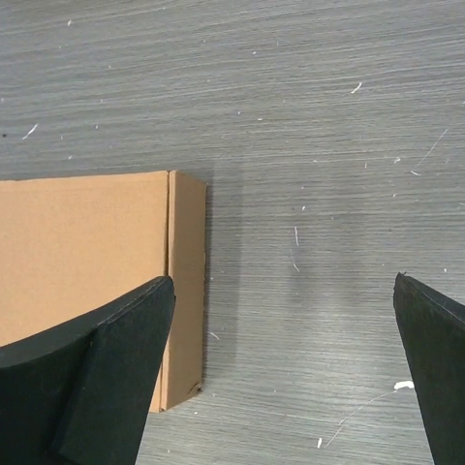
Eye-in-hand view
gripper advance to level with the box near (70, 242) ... 11.0 cm
